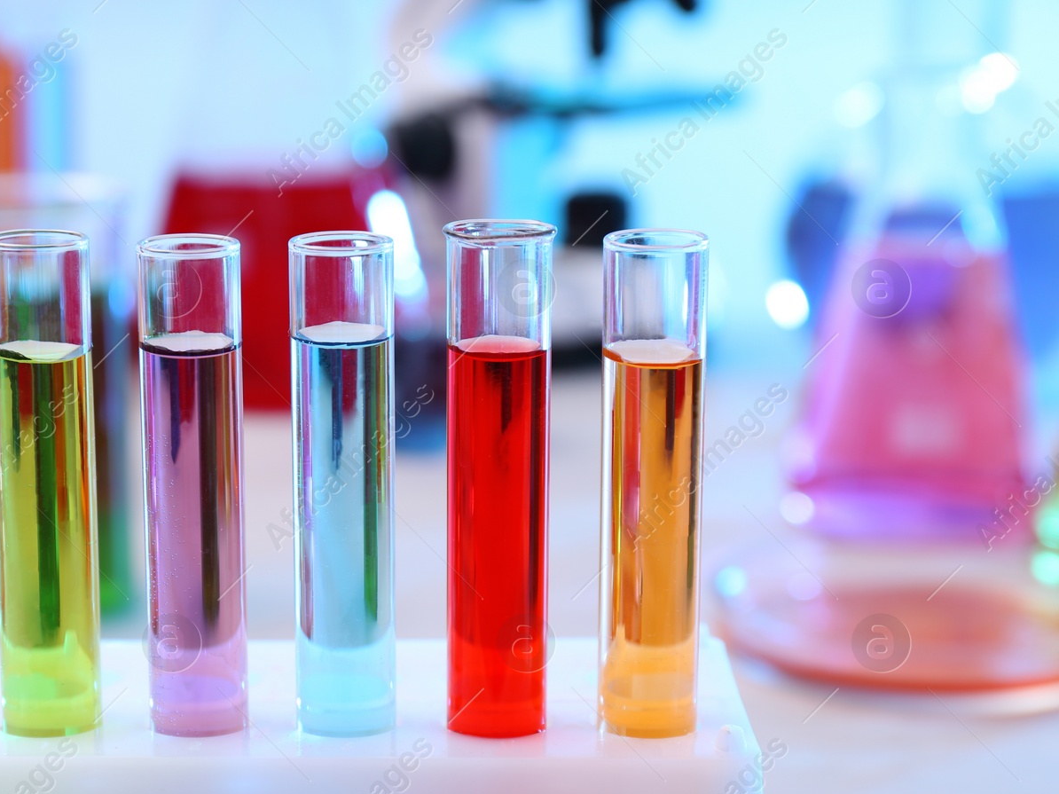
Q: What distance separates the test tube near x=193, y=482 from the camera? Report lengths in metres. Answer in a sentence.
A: In this image, the depth of the test tube near x=193, y=482 is roughly 0.417m.
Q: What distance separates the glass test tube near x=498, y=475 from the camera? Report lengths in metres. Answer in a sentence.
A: In this image, the depth of the glass test tube near x=498, y=475 is roughly 0.414m.
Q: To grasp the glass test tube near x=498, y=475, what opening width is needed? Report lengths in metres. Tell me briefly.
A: In reality, the glass test tube near x=498, y=475 is 0.016m wide.
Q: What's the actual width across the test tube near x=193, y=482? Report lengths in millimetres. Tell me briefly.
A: The breadth of the test tube near x=193, y=482 is about 15mm.
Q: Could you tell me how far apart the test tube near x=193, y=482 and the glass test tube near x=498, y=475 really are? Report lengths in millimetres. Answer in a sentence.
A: A straight line from the test tube near x=193, y=482 to the glass test tube near x=498, y=475 would be 50mm long.
